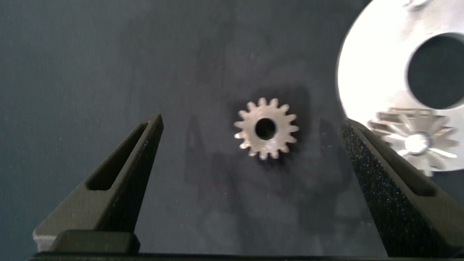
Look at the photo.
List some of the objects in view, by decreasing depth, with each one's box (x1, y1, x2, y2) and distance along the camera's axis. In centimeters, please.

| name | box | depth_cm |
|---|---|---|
| small metal gear | [234, 98, 299, 160] | 16.9 |
| small metal gear | [369, 109, 459, 177] | 13.9 |

